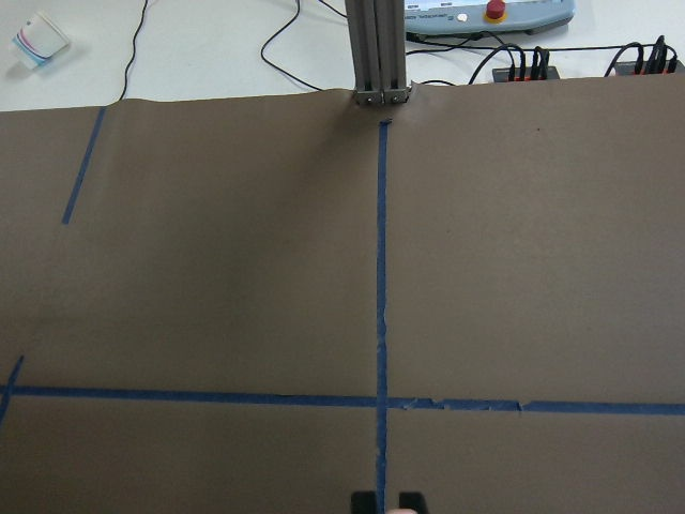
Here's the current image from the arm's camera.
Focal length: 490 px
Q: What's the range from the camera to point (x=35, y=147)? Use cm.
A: I'd estimate 68.2 cm.
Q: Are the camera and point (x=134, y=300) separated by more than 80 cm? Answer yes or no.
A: No
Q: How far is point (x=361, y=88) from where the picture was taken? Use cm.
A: It's roughly 61.3 cm from the lens.
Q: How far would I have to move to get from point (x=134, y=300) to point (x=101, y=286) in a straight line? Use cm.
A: About 4.8 cm.
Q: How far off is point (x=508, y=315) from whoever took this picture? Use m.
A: 0.498 m, roughly.
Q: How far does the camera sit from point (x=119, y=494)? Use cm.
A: About 46.8 cm.
